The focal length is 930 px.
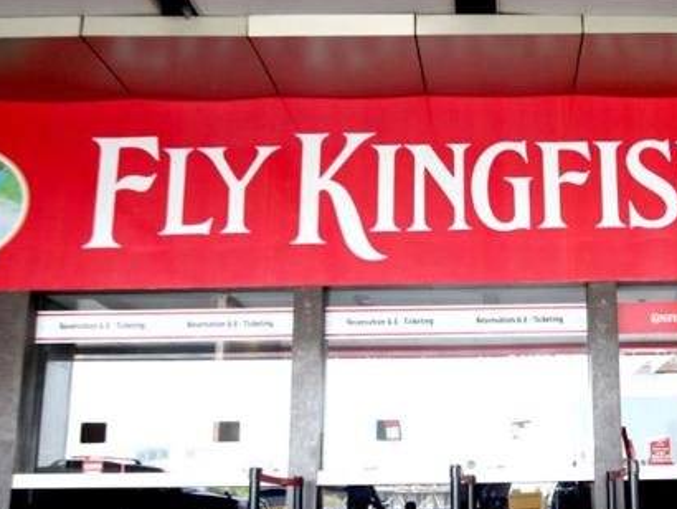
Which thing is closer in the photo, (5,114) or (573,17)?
(573,17)

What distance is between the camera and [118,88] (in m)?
6.82

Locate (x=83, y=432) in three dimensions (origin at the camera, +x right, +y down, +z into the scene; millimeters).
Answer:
(-1766, 1232, 6478)

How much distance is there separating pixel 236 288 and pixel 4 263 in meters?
1.65

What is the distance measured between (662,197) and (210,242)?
126 inches

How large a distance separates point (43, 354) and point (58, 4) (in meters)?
2.40

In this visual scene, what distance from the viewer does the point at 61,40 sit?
6.17 metres

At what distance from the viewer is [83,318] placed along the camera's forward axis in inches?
264

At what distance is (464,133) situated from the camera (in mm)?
6714

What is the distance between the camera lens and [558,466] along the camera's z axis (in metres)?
6.10

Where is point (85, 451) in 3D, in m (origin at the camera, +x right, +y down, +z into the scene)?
(-1.74, 1.36, 6.44)

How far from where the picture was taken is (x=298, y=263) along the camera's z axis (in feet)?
21.4

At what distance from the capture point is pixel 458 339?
646 cm

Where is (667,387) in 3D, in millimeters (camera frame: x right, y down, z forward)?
(2254, 908, 6231)

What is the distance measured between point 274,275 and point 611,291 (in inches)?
91.8

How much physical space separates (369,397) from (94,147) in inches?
106

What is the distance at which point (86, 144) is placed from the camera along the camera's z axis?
22.7ft

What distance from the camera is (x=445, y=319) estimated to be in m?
6.48

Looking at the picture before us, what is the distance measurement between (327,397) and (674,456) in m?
2.39
